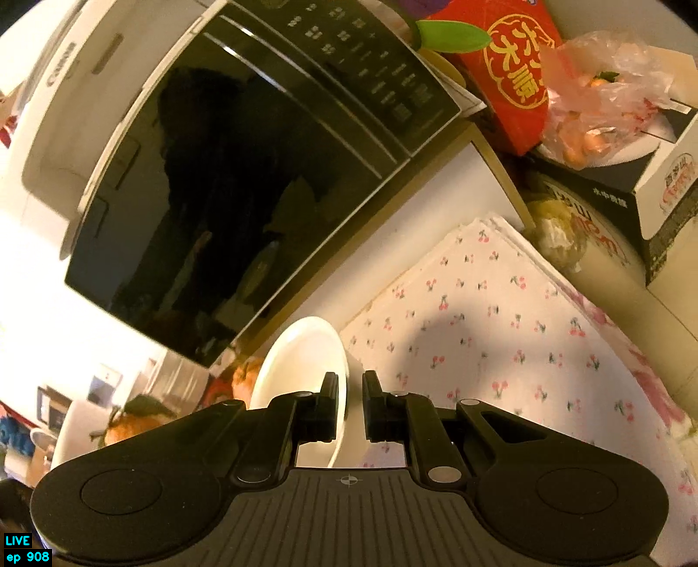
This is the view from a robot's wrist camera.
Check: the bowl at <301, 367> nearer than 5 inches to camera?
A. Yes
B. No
B. No
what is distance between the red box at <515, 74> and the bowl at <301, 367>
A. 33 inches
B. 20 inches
B. 20 inches
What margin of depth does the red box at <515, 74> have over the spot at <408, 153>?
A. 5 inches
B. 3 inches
B. 3 inches
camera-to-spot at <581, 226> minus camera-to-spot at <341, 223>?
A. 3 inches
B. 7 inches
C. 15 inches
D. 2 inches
B. 7 inches
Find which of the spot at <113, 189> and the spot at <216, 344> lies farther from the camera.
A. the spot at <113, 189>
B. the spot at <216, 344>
B. the spot at <216, 344>
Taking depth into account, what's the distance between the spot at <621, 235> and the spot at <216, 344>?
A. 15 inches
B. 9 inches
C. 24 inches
C. 24 inches
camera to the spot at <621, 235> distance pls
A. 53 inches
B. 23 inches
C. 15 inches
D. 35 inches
C. 15 inches
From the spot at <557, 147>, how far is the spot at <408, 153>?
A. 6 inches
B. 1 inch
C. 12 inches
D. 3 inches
C. 12 inches
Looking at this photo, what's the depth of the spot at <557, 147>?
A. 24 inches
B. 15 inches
B. 15 inches
